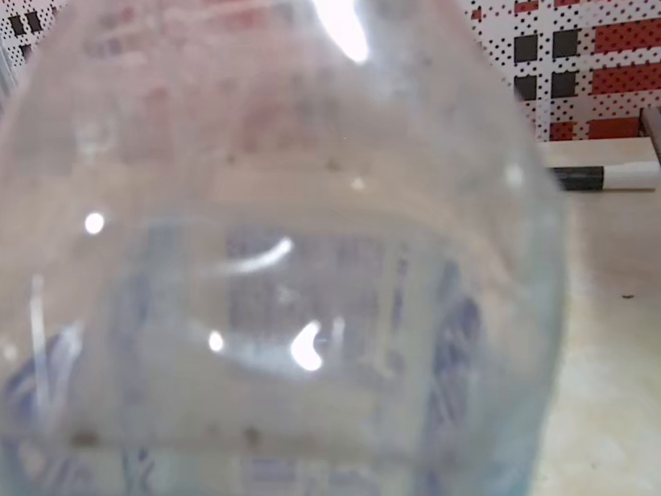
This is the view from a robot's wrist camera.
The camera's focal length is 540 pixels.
Which is closer: pixel (601, 198), pixel (586, 22)? Reply in plain English.
That's pixel (601, 198).
80 cm — is pixel (609, 254) closer than that to the camera?
yes
Find the depth of pixel (623, 24). Answer in cm. Reply in plain English.
Its depth is about 47.4 cm.
How far back from the lens is pixel (624, 81), in cm? Reply in plain English.
It's roughly 49.5 cm from the lens.
